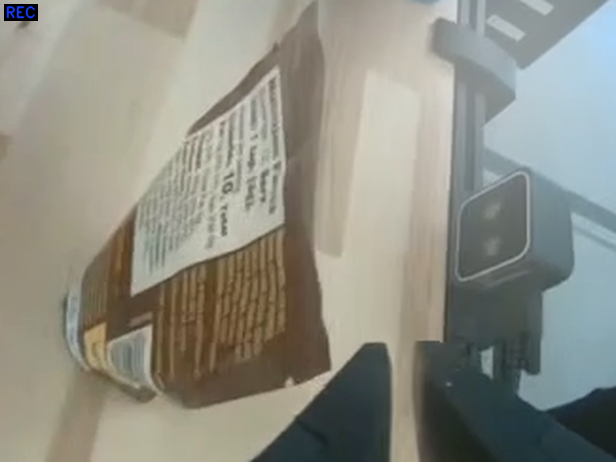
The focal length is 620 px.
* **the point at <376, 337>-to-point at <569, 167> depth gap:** 142.1cm
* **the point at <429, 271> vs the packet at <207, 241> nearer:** The packet at <207, 241>
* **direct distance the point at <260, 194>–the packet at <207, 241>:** 1.9cm
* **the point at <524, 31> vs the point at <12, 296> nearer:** The point at <12, 296>
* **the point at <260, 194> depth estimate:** 13.7cm
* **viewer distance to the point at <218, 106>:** 16.3cm
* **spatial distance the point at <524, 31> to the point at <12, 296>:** 61.1cm
